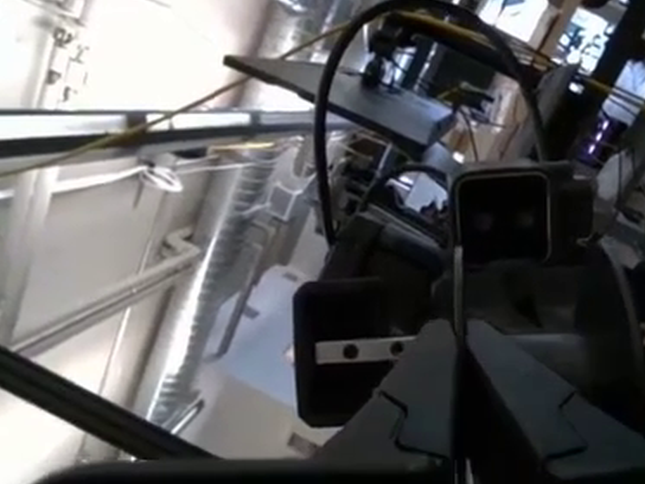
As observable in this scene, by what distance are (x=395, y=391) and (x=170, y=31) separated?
273.5cm

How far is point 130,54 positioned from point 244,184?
44.20 inches

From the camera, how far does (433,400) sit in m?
0.069

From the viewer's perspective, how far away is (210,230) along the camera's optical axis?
10.870 ft

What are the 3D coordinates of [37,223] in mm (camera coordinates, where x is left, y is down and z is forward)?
(1002, -63, 2174)

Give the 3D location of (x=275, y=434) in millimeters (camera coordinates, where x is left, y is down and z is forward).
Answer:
(284, 1236, 3653)

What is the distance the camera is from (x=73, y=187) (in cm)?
239.7

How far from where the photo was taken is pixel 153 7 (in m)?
2.429

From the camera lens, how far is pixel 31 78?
206.8 centimetres

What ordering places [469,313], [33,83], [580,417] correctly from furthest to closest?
1. [33,83]
2. [469,313]
3. [580,417]

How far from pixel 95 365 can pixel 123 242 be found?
0.664 metres

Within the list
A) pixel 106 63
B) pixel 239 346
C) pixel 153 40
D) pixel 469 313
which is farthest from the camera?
pixel 239 346

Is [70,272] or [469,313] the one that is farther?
[70,272]

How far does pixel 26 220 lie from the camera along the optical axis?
2.136 meters

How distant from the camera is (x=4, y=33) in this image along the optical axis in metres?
1.922

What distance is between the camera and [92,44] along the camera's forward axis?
7.227 feet

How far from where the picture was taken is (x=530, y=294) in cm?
20.3

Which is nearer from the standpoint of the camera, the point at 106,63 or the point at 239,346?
the point at 106,63

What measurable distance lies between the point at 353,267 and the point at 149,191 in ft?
9.047

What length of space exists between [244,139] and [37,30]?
0.960 m

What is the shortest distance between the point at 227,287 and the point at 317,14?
5.687ft

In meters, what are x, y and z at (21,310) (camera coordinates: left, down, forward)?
(1.170, 0.272, 2.409)
